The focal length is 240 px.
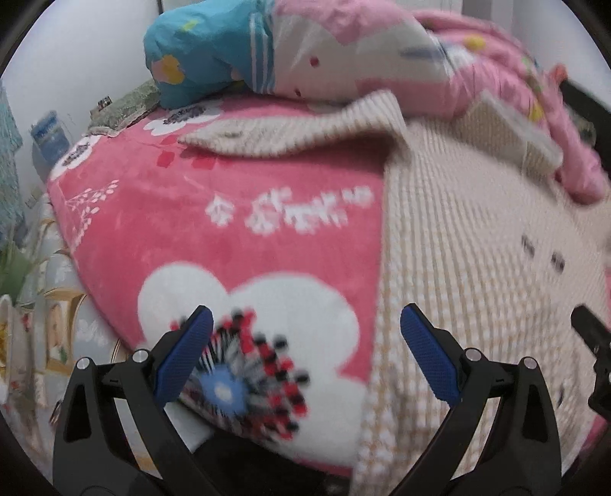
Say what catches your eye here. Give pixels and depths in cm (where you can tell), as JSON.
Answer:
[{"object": "blue container", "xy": [48, 134]}, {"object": "coat", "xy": [477, 237], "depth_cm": 20.1}]

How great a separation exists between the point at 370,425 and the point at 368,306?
9.8 centimetres

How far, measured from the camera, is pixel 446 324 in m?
0.156

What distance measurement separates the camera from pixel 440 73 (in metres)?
0.287

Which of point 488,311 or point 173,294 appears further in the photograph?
point 173,294

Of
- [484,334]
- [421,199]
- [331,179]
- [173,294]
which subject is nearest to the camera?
[484,334]

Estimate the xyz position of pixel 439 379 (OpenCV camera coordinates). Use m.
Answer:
(0.049, 0.050, 0.066)

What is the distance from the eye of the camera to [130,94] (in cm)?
55.6

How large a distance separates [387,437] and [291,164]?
12.47 inches

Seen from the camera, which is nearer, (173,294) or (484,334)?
(484,334)

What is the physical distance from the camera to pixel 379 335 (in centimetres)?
16.0

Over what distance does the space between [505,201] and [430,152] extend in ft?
0.470

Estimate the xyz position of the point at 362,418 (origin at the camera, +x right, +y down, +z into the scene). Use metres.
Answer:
(0.041, 0.127, 0.134)

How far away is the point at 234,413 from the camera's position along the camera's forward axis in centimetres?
14.8

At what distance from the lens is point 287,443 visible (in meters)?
0.139

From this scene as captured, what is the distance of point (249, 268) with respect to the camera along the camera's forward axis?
0.690 ft

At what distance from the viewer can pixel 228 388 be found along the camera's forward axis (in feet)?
0.507

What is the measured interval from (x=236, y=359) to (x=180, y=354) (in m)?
0.103
